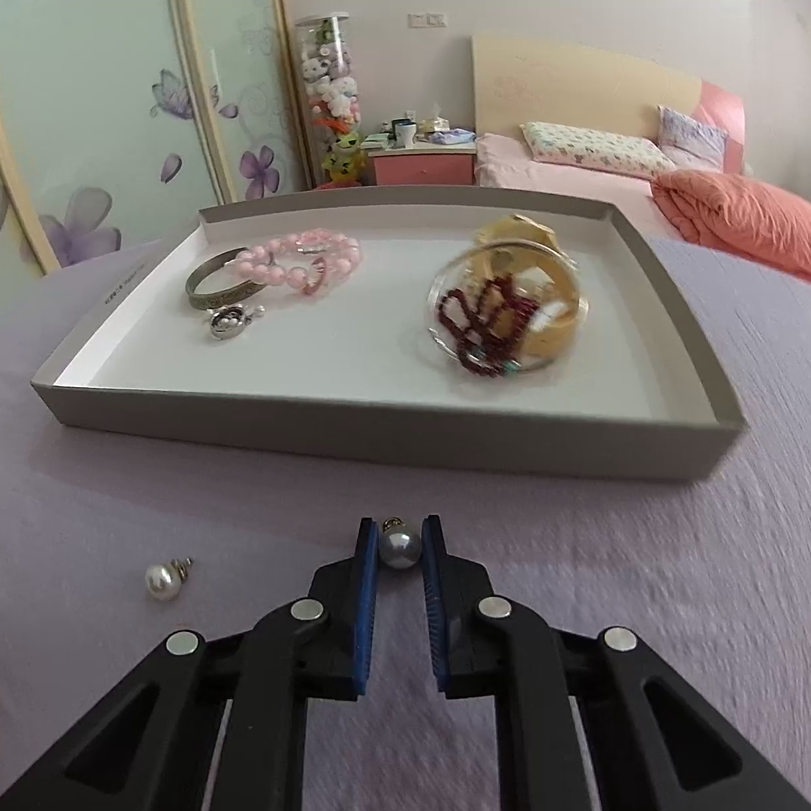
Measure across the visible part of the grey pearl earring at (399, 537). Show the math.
Actual size ≈ 1.6 cm
Opposite edges: (399, 518), (399, 569)
Size in the image = 569 - 518 = 51 px
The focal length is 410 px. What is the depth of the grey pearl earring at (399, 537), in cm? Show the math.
Depth = focal length * actual size / size in the image = 410 * 1.6 / 51 = 12.9 cm
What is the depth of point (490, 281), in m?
0.170
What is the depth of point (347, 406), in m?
0.123
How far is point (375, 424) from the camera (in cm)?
12.8
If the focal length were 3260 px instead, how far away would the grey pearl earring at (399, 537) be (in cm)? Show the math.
Depth = focal length * actual size / size in the image = 3260 * 1.6 / 51 = 102.3 cm
